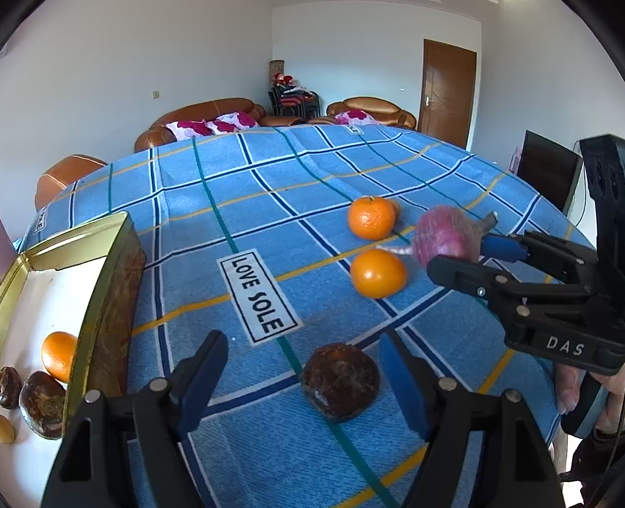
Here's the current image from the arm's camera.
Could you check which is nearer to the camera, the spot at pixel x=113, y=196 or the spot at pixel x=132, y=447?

The spot at pixel x=132, y=447.

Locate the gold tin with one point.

x=102, y=276

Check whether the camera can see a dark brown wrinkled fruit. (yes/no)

Yes.

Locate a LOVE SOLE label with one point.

x=258, y=297

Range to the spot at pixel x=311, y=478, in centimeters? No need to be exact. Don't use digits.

Eight centimetres.

